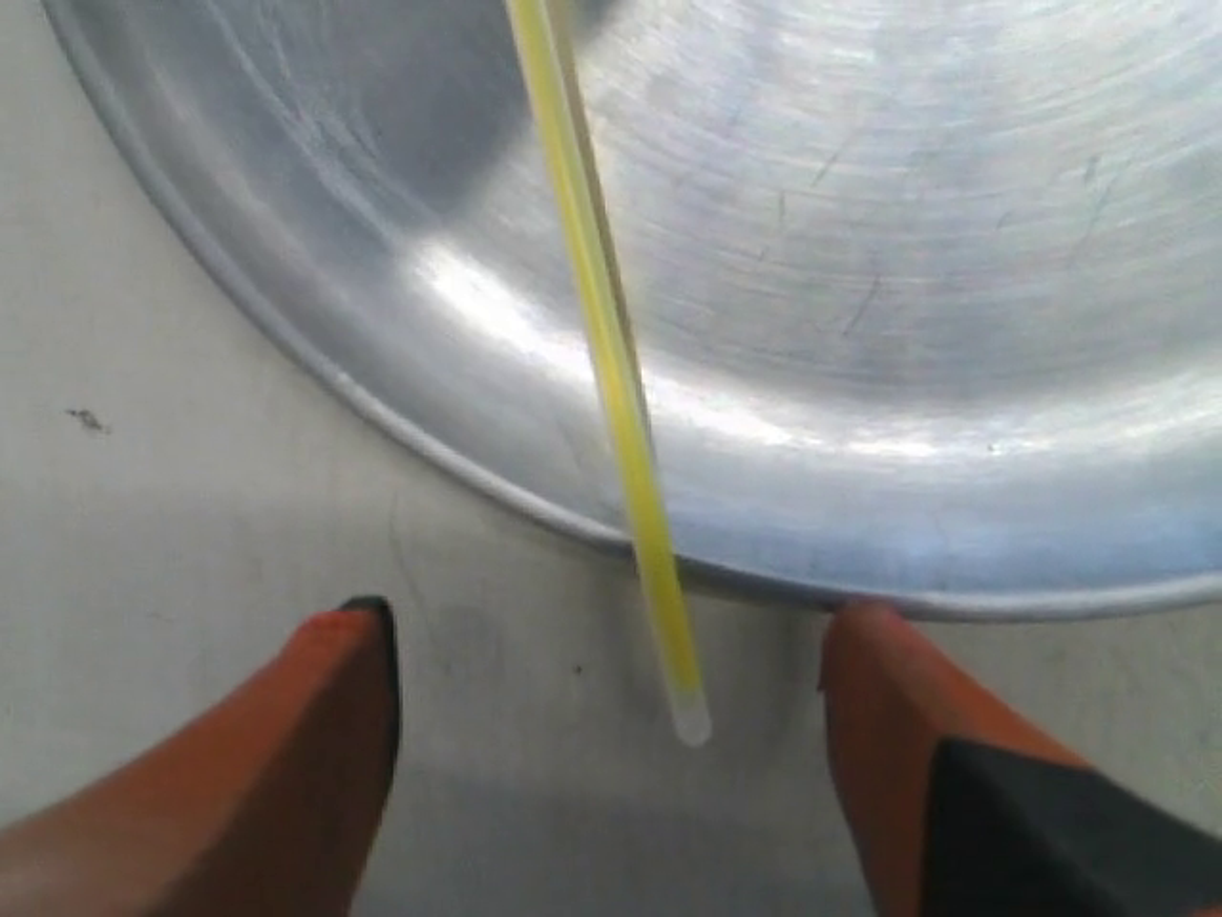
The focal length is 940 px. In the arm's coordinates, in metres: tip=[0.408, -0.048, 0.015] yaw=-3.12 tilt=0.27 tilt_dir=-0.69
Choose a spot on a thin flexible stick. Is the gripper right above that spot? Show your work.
Thin flexible stick: pixel (608, 344)
Going straight down, the gripper lands at: (647, 608)
Gap right in the image: about -0.007 m
Gap up in the image: about 0.039 m
Image right, in the arm's axes = (cos(yaw), sin(yaw)) = (cos(-3.12), sin(-3.12)) = (-1.000, -0.022)
Image up, in the arm's axes = (-sin(yaw), cos(yaw)) = (0.022, -1.000)
Move = gap right * image right + gap up * image up = -0.007 * (-1.000, -0.022) + 0.039 * (0.022, -1.000) = (0.008, -0.039) m
New position = tip + move = (0.408, -0.048) + (0.008, -0.039) = (0.416, -0.087) m
Distance to move = sqrt(0.008^2 + (-0.039)^2) = 0.040 m
Lined up (within 0.02 m)? 0.040 >= 0.02, so no
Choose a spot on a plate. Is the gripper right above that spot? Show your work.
Plate: pixel (384, 409)
Going straight down, the gripper lands at: (647, 608)
Gap right in the image: about -0.038 m
Gap up in the image: about 0.029 m
Image right, in the arm's axes = (cos(yaw), sin(yaw)) = (cos(-3.12), sin(-3.12)) = (-1.000, -0.022)
Image up, in the arm's axes = (-sin(yaw), cos(yaw)) = (0.022, -1.000)
Move = gap right * image right + gap up * image up = -0.038 * (-1.000, -0.022) + 0.029 * (0.022, -1.000) = (0.039, -0.028) m
New position = tip + move = (0.408, -0.048) + (0.039, -0.028) = (0.447, -0.076) m
Distance to move = sqrt(0.039^2 + (-0.028)^2) = 0.048 m
Lined up (within 0.02 m)? 0.048 >= 0.02, so no
